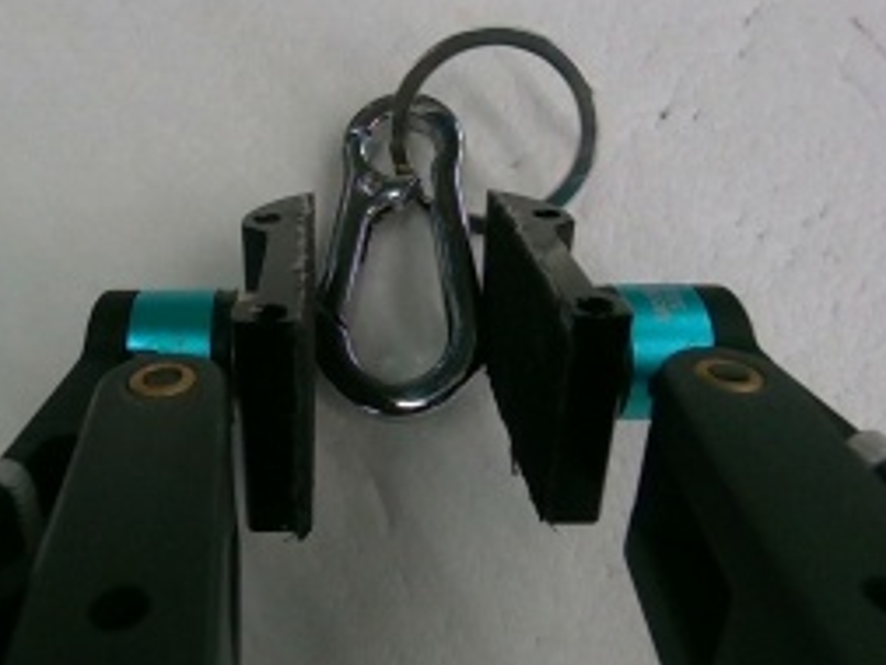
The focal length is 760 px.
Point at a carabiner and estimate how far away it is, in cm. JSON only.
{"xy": [379, 194], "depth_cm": 10.1}
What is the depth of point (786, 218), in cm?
12.1
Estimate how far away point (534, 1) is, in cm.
12.8
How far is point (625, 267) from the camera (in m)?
0.116
